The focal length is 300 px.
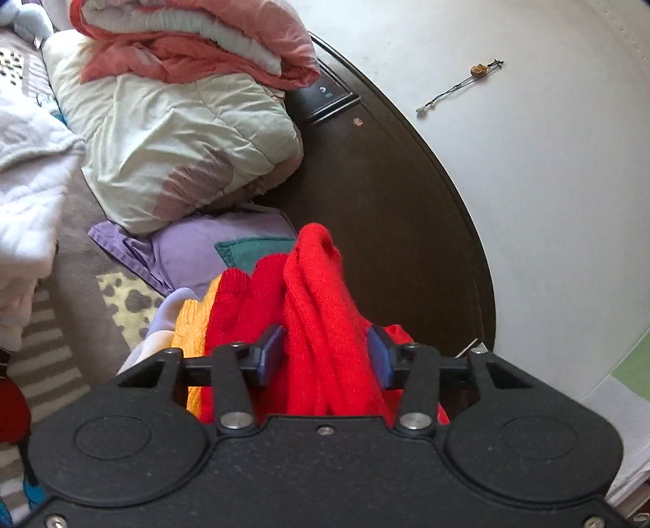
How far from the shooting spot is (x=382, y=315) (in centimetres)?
70.7

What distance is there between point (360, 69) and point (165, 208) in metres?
0.739

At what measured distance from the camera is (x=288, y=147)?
23.00 inches

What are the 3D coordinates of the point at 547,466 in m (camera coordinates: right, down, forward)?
(0.044, 0.041, 0.038)

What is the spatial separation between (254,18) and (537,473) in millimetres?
703

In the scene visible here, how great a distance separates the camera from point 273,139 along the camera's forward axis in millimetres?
547

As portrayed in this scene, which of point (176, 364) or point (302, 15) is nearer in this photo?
point (176, 364)

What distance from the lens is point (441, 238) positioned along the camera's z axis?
0.724m

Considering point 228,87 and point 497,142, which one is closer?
point 228,87

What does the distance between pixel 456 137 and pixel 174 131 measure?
732 millimetres

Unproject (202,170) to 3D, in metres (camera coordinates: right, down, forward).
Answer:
(-0.205, -0.152, 0.455)

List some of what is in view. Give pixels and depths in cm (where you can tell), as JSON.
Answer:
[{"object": "dark headboard", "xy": [386, 202], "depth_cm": 73.1}, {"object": "folded red sweater", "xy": [320, 293]}, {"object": "cream duvet", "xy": [183, 142], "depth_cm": 42.2}, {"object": "purple cloth", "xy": [190, 252], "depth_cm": 42.8}, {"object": "yellow garment", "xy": [195, 325]}]

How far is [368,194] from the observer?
2.407 feet

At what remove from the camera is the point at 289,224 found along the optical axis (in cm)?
68.7

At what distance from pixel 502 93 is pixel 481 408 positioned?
1.015m

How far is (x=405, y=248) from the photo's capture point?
0.721 metres

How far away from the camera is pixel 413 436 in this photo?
58mm

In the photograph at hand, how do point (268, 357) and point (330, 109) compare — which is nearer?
point (268, 357)
